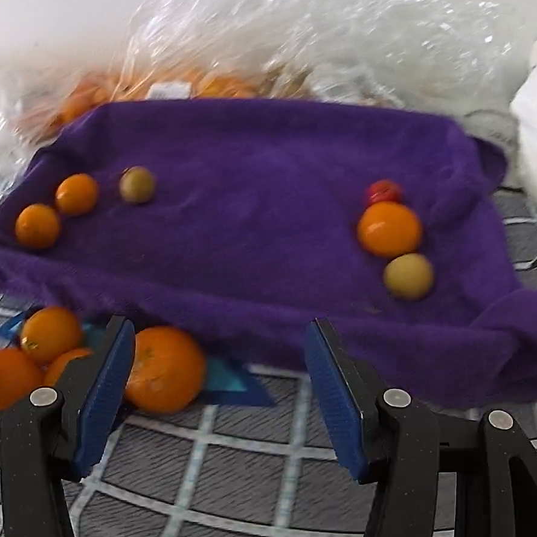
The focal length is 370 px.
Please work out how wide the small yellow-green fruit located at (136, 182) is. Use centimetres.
Close to 2.7 cm.

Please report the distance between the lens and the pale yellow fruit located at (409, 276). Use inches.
Roughly 6.8 in.

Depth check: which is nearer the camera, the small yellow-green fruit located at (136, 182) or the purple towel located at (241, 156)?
I'd say the small yellow-green fruit.

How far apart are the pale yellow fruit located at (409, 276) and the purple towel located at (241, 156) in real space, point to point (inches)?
It's about 6.8 in.

